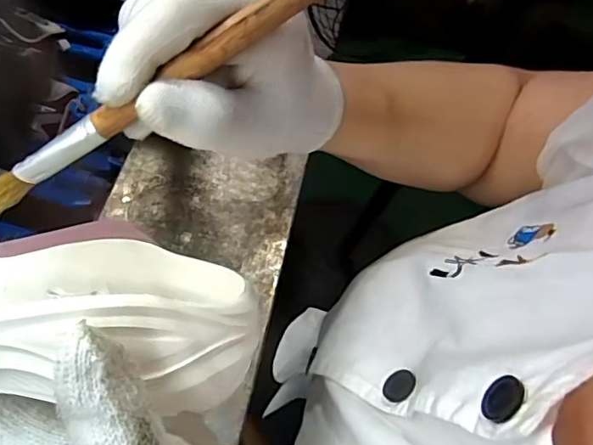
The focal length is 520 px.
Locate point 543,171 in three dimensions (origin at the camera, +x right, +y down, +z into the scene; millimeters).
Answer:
(124, -28, 305)

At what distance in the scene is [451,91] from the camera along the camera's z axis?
1.108 feet

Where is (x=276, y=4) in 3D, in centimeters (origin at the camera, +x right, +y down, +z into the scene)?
(-0.7, -6.9, 16.4)

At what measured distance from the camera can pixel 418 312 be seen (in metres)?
0.294

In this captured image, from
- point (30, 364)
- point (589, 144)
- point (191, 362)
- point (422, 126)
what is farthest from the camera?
point (422, 126)

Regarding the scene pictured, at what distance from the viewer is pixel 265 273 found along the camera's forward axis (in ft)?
2.095

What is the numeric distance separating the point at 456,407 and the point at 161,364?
11.6cm

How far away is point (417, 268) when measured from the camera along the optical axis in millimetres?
308

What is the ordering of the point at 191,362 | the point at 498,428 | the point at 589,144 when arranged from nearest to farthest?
the point at 191,362 → the point at 498,428 → the point at 589,144

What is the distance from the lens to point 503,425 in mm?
196

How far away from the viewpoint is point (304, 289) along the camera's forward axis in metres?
1.498

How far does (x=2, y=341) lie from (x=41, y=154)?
0.073m

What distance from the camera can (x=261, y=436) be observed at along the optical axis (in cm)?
44.5

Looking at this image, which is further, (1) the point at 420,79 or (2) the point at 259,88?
(1) the point at 420,79

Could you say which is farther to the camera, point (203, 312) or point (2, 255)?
point (2, 255)

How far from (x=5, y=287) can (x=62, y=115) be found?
58.1cm

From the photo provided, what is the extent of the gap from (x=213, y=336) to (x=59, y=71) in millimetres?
769

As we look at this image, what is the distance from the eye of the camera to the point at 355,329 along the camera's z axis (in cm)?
30.9

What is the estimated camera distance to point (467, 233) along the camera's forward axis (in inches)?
13.66

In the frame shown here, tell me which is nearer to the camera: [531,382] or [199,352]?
[199,352]

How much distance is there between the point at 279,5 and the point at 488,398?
0.154 metres

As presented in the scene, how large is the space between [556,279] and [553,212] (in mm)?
50

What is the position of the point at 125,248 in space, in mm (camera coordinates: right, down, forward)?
(-78, 12, 226)
